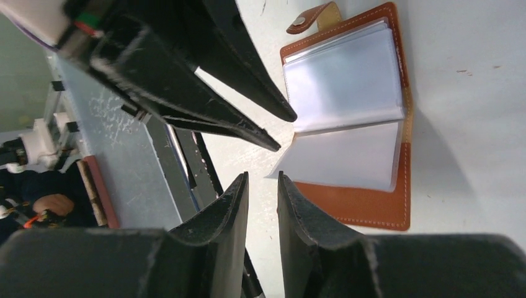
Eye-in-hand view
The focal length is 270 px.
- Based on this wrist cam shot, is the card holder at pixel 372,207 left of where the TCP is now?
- no
